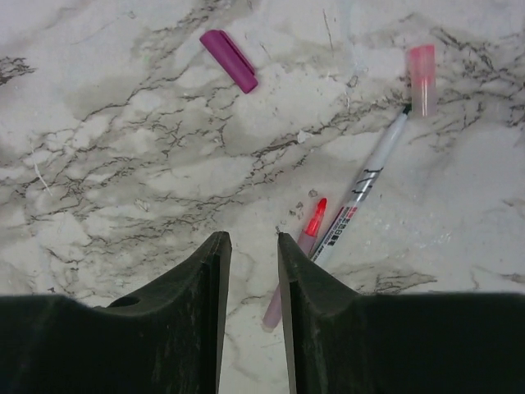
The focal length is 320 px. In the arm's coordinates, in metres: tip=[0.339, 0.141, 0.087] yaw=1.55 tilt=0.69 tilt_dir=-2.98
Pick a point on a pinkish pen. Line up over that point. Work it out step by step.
Pinkish pen: pixel (307, 240)
Where the gripper would land: (272, 208)
Gap right in the image ≈ 0.024 m
Gap up in the image ≈ -0.020 m
Image right, in the arm's axes = (cos(yaw), sin(yaw)) = (cos(1.55), sin(1.55)) = (0.021, 1.000)
Image up, in the arm's axes = (-sin(yaw), cos(yaw)) = (-1.000, 0.021)
Move = gap right * image right + gap up * image up = 0.024 * (0.021, 1.000) + (-0.020) * (-1.000, 0.021) = (0.021, 0.024) m
Target = tip + move = (0.339, 0.141) + (0.021, 0.024) = (0.360, 0.165) m
Length of the move = sqrt(0.021^2 + 0.024^2) = 0.032 m
Lined up already (within 0.02 m)? 0.032 >= 0.02, so no
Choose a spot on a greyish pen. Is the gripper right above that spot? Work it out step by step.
Greyish pen: pixel (361, 193)
Where the gripper would land: (272, 208)
Gap right in the image ≈ 0.058 m
Gap up in the image ≈ 0.011 m
Image right, in the arm's axes = (cos(yaw), sin(yaw)) = (cos(1.55), sin(1.55)) = (0.021, 1.000)
Image up, in the arm's axes = (-sin(yaw), cos(yaw)) = (-1.000, 0.021)
Move = gap right * image right + gap up * image up = 0.058 * (0.021, 1.000) + 0.011 * (-1.000, 0.021) = (-0.010, 0.058) m
Target = tip + move = (0.339, 0.141) + (-0.010, 0.058) = (0.329, 0.199) m
Length of the move = sqrt((-0.010)^2 + 0.058^2) = 0.059 m
Lined up (within 0.02 m)? 0.059 >= 0.02, so no
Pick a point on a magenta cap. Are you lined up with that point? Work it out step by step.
Magenta cap: pixel (228, 61)
Where the gripper would land: (272, 208)
Gap right in the image ≈ -0.023 m
Gap up in the image ≈ 0.092 m
Image right, in the arm's axes = (cos(yaw), sin(yaw)) = (cos(1.55), sin(1.55)) = (0.021, 1.000)
Image up, in the arm's axes = (-sin(yaw), cos(yaw)) = (-1.000, 0.021)
Move = gap right * image right + gap up * image up = -0.023 * (0.021, 1.000) + 0.092 * (-1.000, 0.021) = (-0.092, -0.021) m
Target = tip + move = (0.339, 0.141) + (-0.092, -0.021) = (0.247, 0.120) m
Length of the move = sqrt((-0.092)^2 + (-0.021)^2) = 0.094 m
Lined up (within 0.02 m)? 0.094 >= 0.02, so no
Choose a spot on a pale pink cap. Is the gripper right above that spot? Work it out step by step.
Pale pink cap: pixel (422, 67)
Where the gripper would land: (272, 208)
Gap right in the image ≈ 0.090 m
Gap up in the image ≈ 0.085 m
Image right, in the arm's axes = (cos(yaw), sin(yaw)) = (cos(1.55), sin(1.55)) = (0.021, 1.000)
Image up, in the arm's axes = (-sin(yaw), cos(yaw)) = (-1.000, 0.021)
Move = gap right * image right + gap up * image up = 0.090 * (0.021, 1.000) + 0.085 * (-1.000, 0.021) = (-0.083, 0.092) m
Target = tip + move = (0.339, 0.141) + (-0.083, 0.092) = (0.256, 0.233) m
Length of the move = sqrt((-0.083)^2 + 0.092^2) = 0.124 m
Lined up (within 0.02 m)? 0.124 >= 0.02, so no
